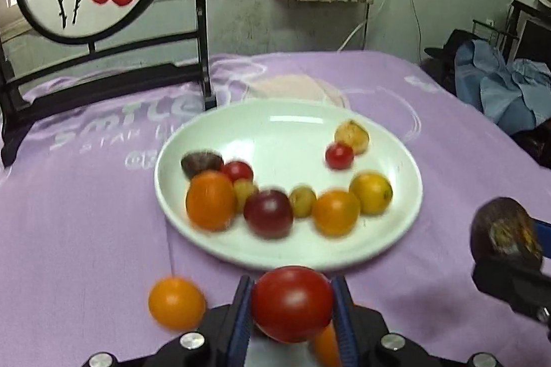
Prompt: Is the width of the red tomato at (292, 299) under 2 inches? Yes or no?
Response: Yes.

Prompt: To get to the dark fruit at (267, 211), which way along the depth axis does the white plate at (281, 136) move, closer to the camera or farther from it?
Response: closer

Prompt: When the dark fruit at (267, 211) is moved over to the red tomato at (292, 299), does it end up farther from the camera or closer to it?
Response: closer

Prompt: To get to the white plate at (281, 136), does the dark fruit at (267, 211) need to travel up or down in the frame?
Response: up

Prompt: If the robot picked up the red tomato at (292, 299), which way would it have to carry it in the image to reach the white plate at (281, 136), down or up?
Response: up

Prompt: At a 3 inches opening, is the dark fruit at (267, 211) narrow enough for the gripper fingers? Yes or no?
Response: Yes.

